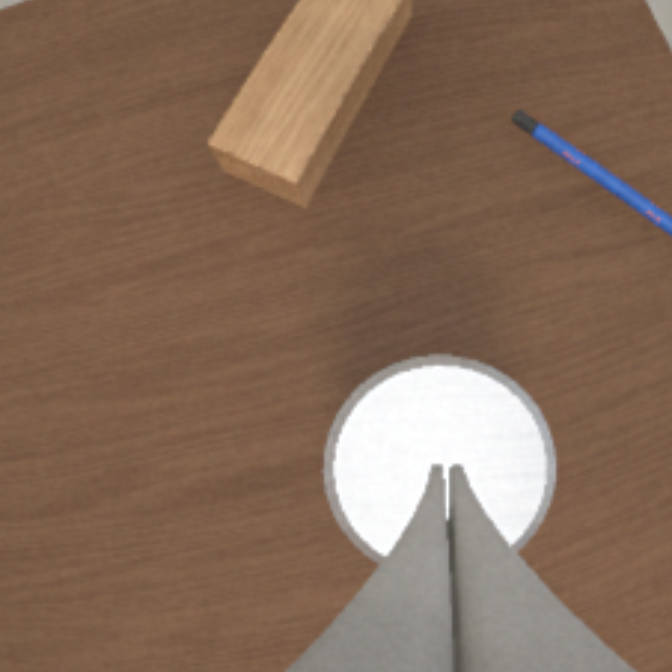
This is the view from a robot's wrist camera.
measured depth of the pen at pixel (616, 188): 317 millimetres.
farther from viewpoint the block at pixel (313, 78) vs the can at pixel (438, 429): The block.
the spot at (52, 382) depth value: 338 millimetres.
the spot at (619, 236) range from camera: 321 millimetres.
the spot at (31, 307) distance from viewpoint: 345 millimetres.
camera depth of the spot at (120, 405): 332 millimetres.
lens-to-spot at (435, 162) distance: 337 millimetres.
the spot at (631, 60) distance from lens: 335 millimetres.
